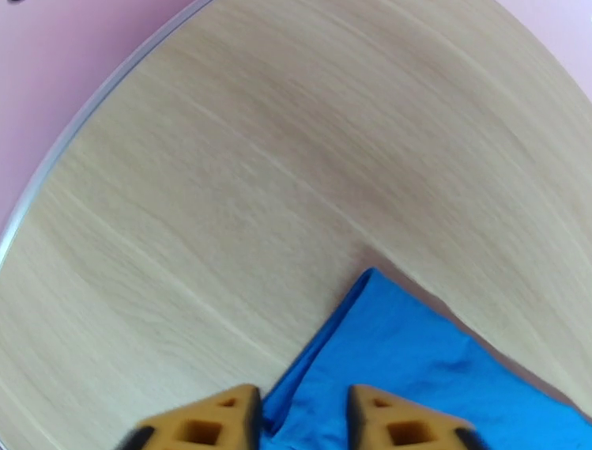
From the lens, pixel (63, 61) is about 186 millimetres away.
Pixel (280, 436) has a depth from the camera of 177 millimetres.
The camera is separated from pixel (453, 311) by 200 millimetres.
